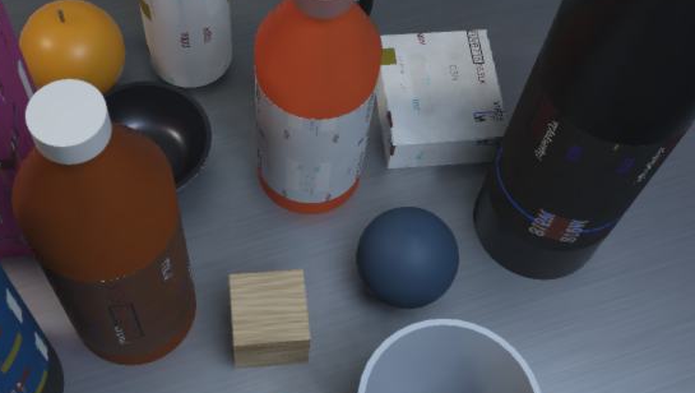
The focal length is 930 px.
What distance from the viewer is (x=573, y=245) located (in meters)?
0.505

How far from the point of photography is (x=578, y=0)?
15.38 inches

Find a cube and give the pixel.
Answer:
(269,318)

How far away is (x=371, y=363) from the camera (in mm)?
423

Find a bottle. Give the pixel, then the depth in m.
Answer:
(105, 226), 0.373 m

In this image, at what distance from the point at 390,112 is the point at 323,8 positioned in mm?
152

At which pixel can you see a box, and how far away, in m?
[439,100], 0.565 m

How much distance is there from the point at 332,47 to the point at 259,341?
154 millimetres

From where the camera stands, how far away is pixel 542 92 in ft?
1.399

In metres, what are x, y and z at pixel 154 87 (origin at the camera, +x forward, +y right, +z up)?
(0.557, -0.117, 0.066)

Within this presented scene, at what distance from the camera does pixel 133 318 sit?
442 millimetres

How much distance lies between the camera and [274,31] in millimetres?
444

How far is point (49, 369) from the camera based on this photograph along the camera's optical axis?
46.0 centimetres

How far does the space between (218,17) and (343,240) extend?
15.0 cm

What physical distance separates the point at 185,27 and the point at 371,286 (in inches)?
7.22

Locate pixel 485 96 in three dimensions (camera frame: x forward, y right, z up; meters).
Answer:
(0.569, 0.083, 0.061)

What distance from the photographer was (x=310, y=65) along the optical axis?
43.8 cm
